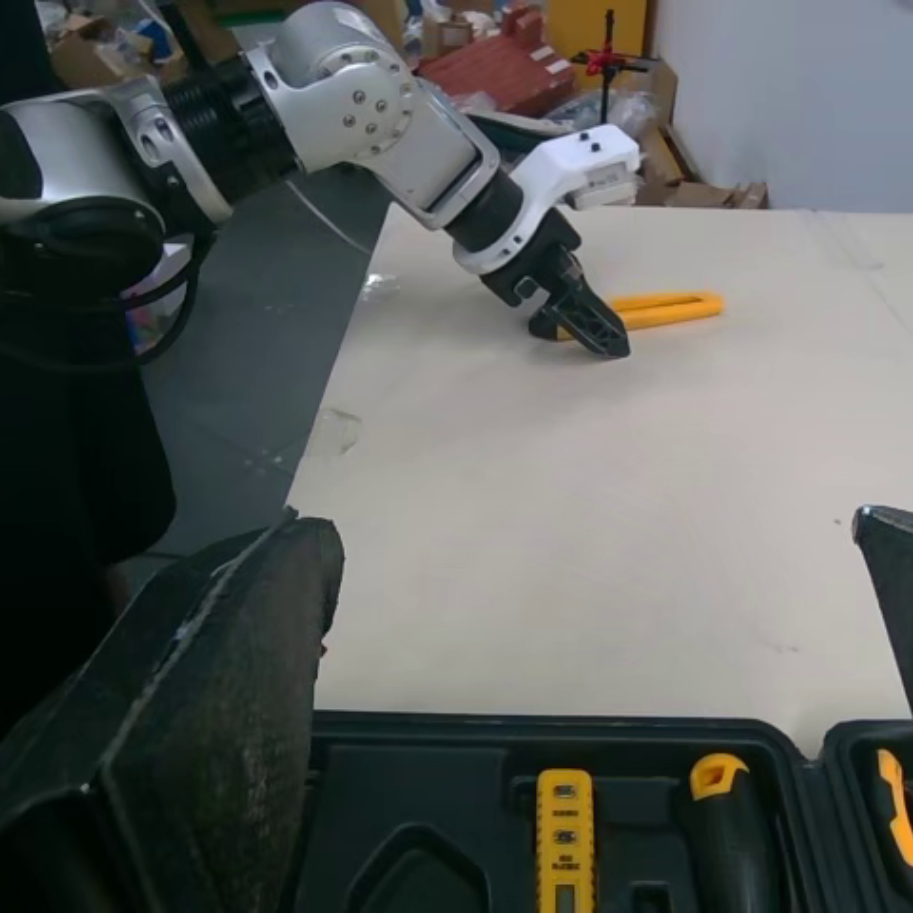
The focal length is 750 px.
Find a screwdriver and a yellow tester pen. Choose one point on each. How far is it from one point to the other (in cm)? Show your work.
Screwdriver: pixel (735, 851), depth ≈ 22.1 cm
Yellow tester pen: pixel (565, 790), depth ≈ 23.5 cm
Offset in the image plane ≈ 5.2 cm
Depth offset = 23.5 - 22.1 = 1.4 cm
Distance = √(offset in the image plane² + depth offset²) = √(5.2² + 1.4²) = 5.4 cm
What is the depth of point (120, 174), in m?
0.316
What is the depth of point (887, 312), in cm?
51.6
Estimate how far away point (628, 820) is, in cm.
23.6
